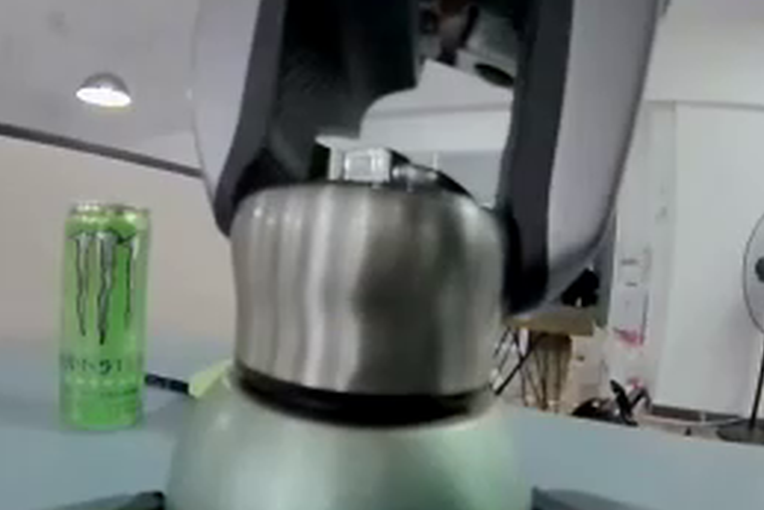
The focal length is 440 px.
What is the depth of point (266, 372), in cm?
8.5
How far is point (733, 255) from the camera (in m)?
2.431
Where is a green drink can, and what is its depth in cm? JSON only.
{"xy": [104, 316], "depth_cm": 25.2}
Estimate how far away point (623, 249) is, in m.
3.451
